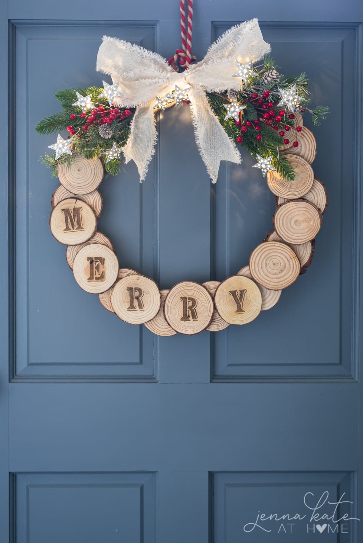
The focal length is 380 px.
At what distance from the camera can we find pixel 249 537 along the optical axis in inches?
38.6

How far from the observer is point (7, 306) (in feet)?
3.24

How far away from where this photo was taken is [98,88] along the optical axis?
2.93ft

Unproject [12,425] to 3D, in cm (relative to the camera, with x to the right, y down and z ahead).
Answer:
(-44, 40, 98)

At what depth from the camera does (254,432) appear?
98 centimetres

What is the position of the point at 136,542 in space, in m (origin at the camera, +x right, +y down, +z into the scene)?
(-0.12, 0.70, 0.98)

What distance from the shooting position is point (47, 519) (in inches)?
38.7

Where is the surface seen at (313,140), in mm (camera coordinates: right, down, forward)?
(318, -316, 912)

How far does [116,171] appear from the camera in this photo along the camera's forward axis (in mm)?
935

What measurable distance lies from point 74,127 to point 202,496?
970mm

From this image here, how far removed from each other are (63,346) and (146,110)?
2.06ft

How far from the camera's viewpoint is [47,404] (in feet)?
3.22

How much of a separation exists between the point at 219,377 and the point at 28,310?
53cm

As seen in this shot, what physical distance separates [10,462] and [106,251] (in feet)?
1.98

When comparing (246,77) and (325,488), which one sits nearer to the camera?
(246,77)

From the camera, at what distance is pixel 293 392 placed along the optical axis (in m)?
0.98

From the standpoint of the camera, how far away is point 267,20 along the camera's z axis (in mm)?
958

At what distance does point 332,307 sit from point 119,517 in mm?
781

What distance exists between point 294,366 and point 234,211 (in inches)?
17.3

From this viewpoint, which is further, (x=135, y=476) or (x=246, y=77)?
(x=135, y=476)
